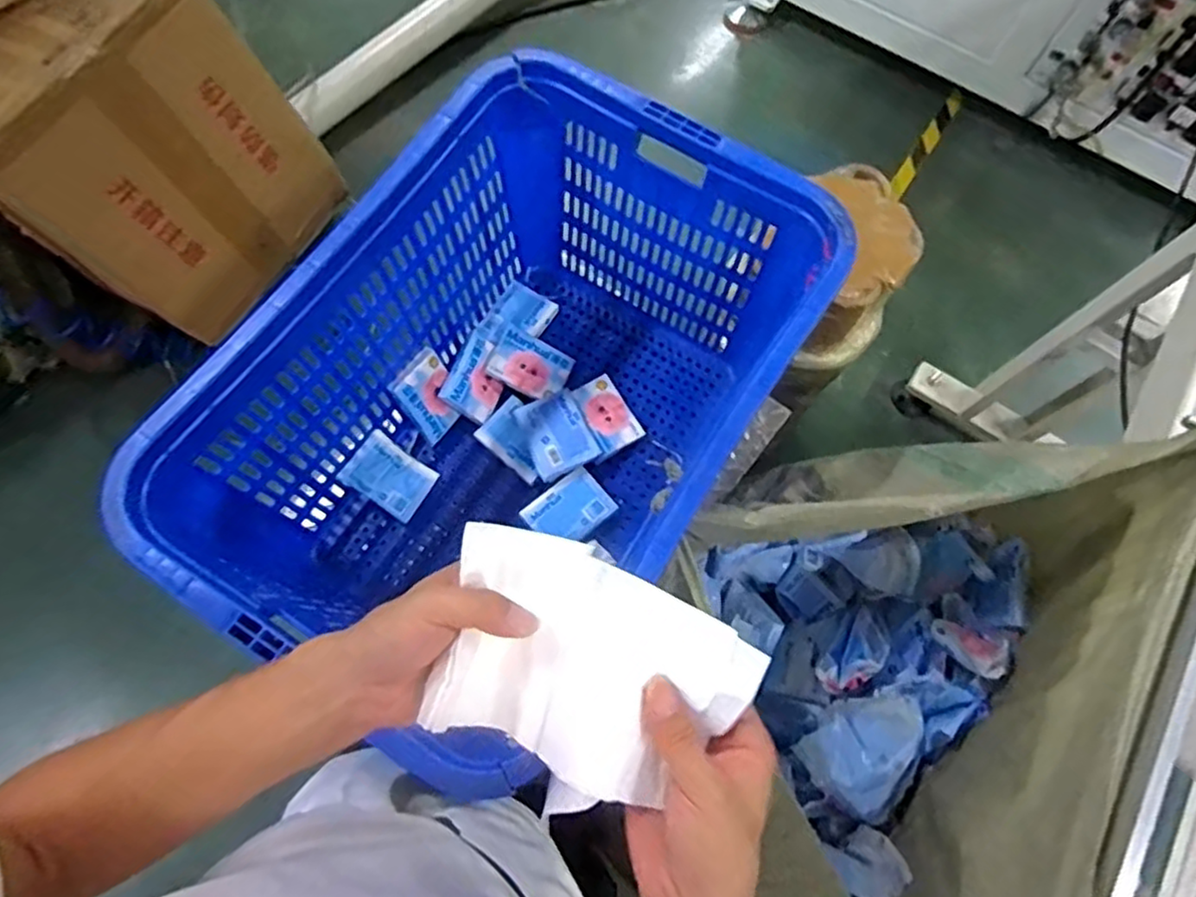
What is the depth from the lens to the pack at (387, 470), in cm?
96.9
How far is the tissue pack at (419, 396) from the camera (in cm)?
98.3
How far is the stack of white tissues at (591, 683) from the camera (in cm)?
38.4
